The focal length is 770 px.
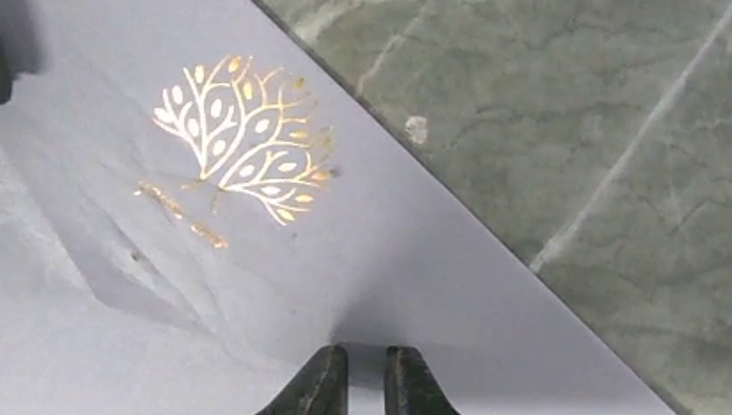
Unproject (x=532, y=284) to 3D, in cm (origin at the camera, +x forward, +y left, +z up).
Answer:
(14.4, -3.2, -1.5)

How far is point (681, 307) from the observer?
0.147 metres

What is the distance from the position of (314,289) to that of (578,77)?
0.061 m

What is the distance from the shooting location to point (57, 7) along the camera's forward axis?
0.127 metres

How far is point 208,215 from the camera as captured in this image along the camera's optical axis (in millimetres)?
139

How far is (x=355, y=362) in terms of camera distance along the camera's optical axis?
0.150 meters

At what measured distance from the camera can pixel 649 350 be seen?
150mm

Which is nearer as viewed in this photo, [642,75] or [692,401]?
[642,75]

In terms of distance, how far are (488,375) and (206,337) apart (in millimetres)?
56

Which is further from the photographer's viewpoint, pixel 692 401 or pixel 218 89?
pixel 692 401

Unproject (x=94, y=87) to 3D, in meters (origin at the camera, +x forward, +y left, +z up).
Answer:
(0.131, 0.045, 0.020)

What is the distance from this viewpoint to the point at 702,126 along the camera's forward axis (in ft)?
0.439

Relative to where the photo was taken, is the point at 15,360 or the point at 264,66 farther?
the point at 15,360

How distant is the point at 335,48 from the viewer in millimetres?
130

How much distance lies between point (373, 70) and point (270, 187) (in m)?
0.027

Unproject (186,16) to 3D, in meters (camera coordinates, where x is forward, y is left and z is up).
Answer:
(0.127, 0.029, 0.030)

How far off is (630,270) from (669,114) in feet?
0.099

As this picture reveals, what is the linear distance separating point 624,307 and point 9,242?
0.116 meters

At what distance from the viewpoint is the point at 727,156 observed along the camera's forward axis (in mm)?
136

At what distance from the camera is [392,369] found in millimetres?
129

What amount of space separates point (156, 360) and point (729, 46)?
11.9 centimetres
